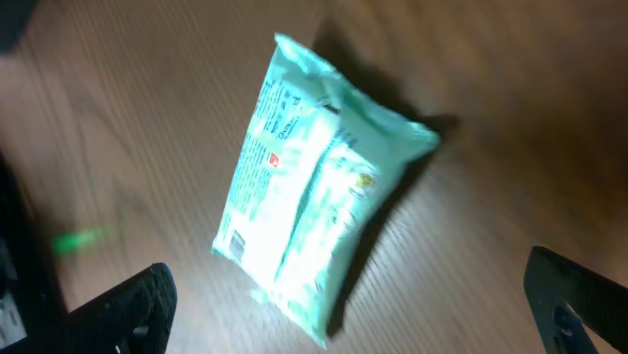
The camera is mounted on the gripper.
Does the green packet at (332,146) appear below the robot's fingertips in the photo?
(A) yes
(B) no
B
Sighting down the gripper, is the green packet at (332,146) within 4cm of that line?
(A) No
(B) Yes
B
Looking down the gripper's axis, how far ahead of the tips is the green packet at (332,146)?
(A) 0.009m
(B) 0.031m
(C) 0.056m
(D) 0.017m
C
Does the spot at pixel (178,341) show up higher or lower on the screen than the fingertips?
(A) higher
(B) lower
B
